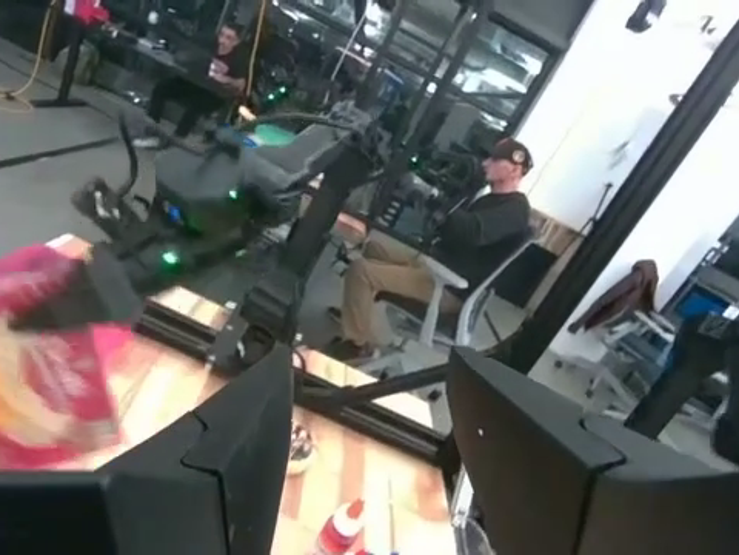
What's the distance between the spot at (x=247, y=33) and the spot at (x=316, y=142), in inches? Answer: about 160.0 inches
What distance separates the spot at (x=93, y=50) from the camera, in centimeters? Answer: about 438.3 centimeters
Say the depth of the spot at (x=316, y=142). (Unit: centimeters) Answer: about 54.4 centimeters
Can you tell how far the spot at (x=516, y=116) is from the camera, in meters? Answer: about 4.320 meters
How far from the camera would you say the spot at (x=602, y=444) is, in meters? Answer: about 0.066 meters
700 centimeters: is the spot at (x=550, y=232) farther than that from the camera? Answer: no
